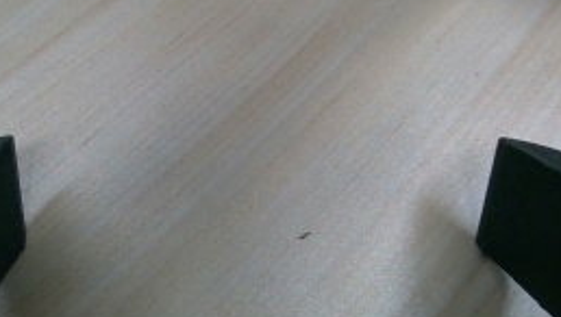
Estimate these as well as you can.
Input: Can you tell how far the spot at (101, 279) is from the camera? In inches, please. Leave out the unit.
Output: 3.5
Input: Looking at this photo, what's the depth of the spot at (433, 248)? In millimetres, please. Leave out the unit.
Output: 103
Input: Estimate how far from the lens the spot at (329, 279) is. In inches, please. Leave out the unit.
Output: 3.8
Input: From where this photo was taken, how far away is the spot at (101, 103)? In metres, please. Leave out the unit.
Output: 0.104
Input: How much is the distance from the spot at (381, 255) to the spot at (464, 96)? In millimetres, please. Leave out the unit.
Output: 45
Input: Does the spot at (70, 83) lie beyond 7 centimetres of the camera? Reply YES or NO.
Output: YES.
